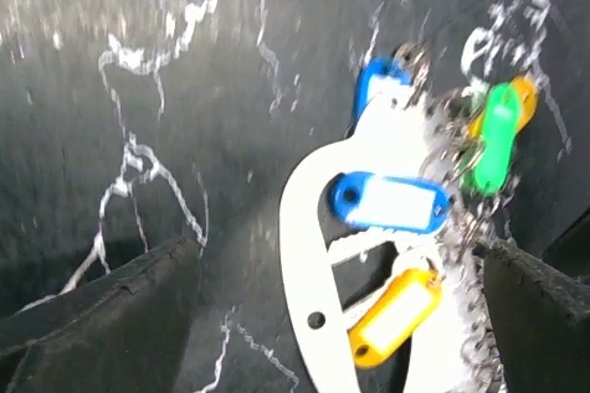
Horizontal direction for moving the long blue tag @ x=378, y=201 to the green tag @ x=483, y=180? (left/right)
right

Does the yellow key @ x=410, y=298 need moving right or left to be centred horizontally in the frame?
left

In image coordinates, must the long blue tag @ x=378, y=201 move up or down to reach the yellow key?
down

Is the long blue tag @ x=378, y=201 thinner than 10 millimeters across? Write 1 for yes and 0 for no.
0

